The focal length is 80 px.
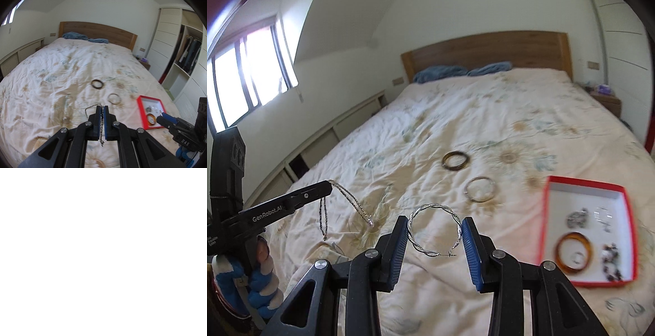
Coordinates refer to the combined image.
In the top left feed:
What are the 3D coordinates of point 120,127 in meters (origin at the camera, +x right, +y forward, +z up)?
(0.018, 0.074, -0.043)

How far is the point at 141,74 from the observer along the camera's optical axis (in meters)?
0.767

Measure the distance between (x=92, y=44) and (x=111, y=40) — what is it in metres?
0.651

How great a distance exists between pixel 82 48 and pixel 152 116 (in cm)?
109.8

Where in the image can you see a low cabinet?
[19,54]

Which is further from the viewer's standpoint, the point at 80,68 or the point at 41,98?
the point at 80,68

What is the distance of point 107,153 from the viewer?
19.3 centimetres

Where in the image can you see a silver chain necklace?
(101,129)

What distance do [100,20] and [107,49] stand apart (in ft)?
2.932

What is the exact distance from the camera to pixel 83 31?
1419 mm

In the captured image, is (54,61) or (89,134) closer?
(89,134)

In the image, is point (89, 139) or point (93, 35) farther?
point (93, 35)

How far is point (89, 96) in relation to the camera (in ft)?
1.310

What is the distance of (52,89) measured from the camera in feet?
1.145

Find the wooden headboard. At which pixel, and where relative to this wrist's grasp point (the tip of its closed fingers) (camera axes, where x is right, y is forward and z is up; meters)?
(97, 31), offset (-0.113, 1.316, 1.273)

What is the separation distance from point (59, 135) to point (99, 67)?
0.644 m

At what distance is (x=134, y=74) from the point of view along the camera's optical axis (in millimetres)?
720

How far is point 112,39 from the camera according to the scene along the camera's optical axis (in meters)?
1.591

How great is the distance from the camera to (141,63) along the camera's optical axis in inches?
66.81

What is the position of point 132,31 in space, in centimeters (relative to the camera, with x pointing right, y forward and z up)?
(73.9, 150.7, 135.7)
